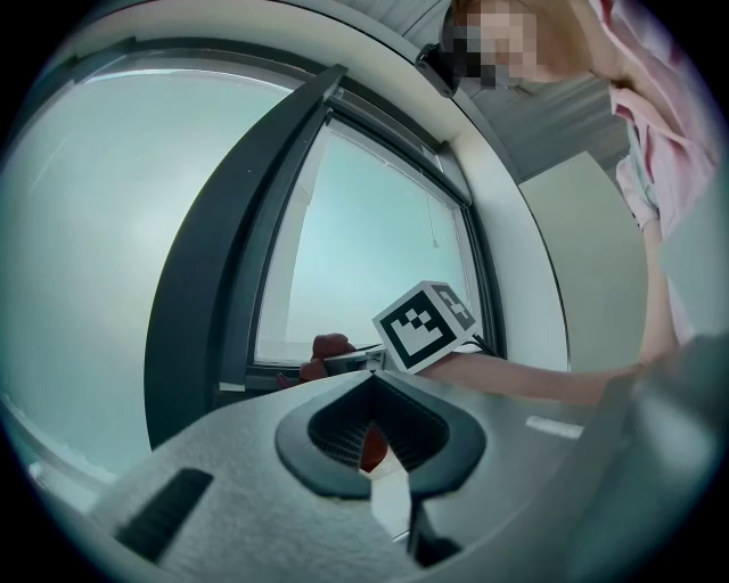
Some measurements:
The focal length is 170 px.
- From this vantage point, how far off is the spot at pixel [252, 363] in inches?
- It's about 8.1 inches away.
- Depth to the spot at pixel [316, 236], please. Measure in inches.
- Around 14.6 inches.
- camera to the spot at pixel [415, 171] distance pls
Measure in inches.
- 24.6 inches, roughly.
